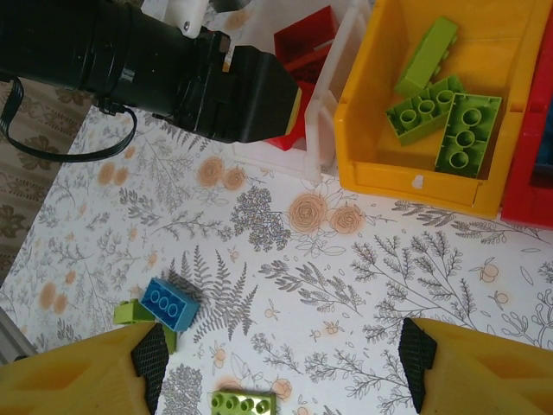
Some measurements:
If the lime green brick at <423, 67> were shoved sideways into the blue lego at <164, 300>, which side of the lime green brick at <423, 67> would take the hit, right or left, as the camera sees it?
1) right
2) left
2
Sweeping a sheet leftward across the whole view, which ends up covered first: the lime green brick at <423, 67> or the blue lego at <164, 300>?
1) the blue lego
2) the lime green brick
2
